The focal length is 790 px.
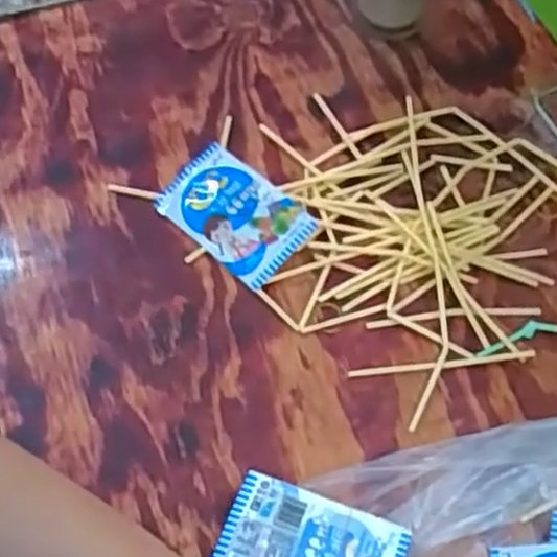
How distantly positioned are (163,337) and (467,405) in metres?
0.210

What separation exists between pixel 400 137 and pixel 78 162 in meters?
0.242

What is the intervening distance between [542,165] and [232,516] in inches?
13.79

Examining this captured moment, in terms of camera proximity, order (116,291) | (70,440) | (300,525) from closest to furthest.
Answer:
1. (300,525)
2. (70,440)
3. (116,291)

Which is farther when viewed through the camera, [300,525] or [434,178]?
[434,178]

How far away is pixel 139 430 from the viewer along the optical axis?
0.514 metres

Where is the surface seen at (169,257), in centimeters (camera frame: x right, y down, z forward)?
(-7.7, -1.4, 57.2)

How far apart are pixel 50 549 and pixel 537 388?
333 millimetres

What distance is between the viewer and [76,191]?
1.965 ft

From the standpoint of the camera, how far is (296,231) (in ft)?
1.859

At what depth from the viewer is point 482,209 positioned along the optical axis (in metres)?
0.571

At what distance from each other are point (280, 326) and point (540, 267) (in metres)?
0.192

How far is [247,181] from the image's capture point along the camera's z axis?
58.5cm

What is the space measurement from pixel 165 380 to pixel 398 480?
0.168 metres

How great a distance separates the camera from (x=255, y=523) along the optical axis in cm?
45.6

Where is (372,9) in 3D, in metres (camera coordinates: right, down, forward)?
(0.078, -0.217, 0.665)

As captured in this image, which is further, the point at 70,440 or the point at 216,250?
the point at 216,250

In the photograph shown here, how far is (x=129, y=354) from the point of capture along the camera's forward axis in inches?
21.26

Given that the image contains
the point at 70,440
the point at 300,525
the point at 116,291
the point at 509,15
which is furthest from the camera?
the point at 509,15

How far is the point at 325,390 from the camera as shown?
1.712ft

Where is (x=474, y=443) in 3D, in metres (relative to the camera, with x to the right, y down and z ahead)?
(0.123, 0.103, 0.483)

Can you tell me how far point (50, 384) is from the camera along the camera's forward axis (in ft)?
1.743

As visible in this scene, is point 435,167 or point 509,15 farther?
point 509,15
